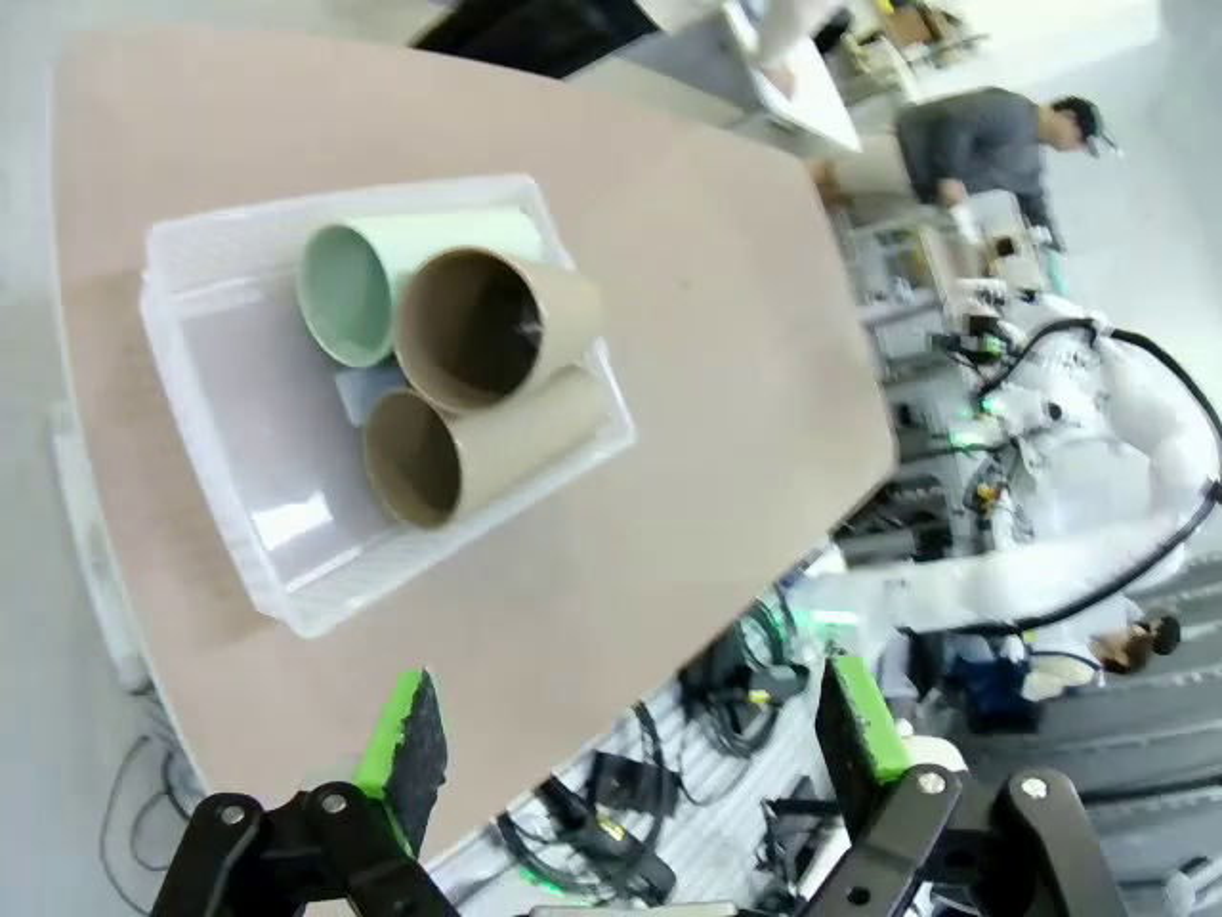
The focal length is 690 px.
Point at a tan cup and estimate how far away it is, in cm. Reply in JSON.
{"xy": [434, 467], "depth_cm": 43.3}
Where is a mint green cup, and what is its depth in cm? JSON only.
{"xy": [358, 266], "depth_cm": 39.1}
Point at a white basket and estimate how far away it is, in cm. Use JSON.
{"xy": [316, 545], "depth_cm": 37.4}
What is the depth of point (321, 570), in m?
0.374
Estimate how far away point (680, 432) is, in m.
0.659
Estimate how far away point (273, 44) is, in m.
0.393
